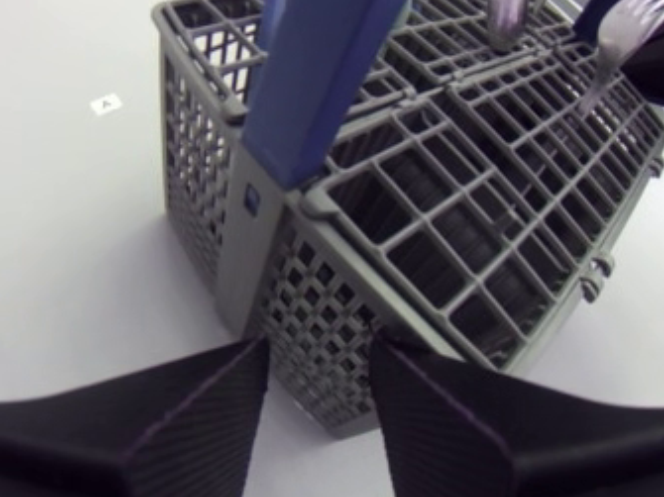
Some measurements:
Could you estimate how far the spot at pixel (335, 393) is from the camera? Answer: 152 mm
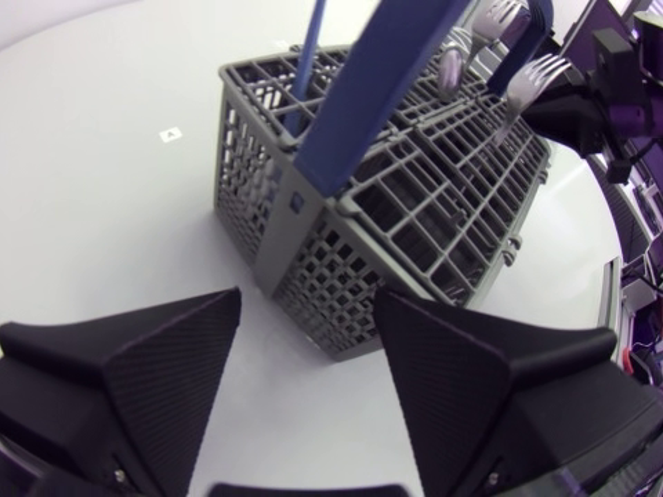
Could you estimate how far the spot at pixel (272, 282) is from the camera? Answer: 169 mm
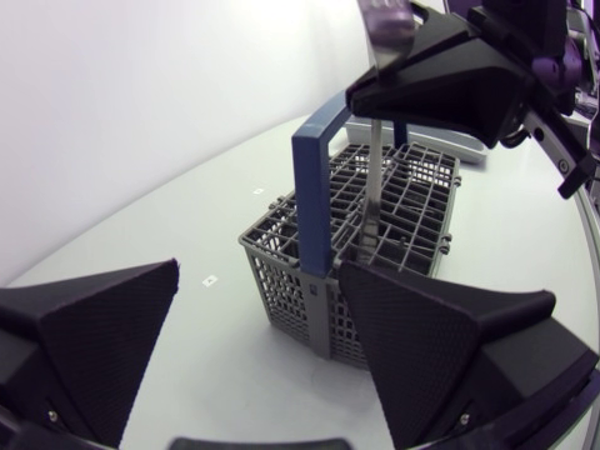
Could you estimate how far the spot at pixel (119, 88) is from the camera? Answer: 486 mm
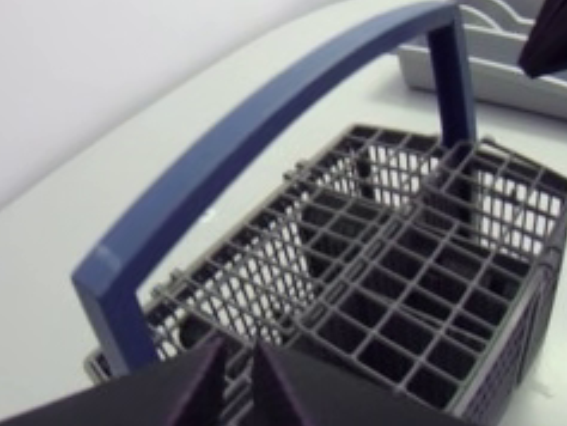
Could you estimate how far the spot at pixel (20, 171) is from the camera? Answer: 625 mm
